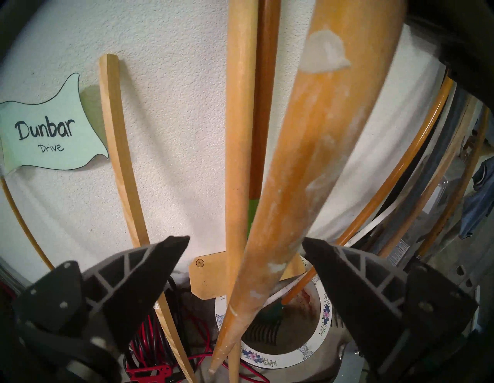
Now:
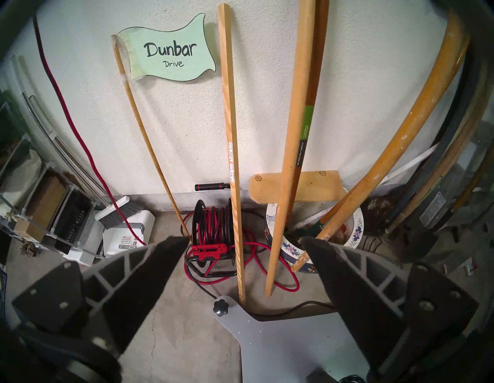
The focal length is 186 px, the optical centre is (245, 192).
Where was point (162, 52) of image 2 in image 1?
[35, 134]
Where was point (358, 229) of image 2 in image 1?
[326, 308]
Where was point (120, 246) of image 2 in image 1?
hidden
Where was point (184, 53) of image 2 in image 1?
[62, 133]
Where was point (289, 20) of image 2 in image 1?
[214, 75]
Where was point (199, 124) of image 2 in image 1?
[105, 217]
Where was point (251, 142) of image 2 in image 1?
[183, 228]
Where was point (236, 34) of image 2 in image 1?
[135, 100]
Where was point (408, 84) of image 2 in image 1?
[367, 142]
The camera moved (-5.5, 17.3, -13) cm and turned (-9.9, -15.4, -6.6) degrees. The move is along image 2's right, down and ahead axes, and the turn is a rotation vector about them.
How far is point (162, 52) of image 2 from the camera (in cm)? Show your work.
In image 1: (35, 134)
Lens distortion: too large to triangulate
Depth ~ 41.1 cm
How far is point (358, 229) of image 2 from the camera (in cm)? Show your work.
In image 1: (326, 308)
Lens distortion: too large to triangulate
Depth ~ 64.7 cm
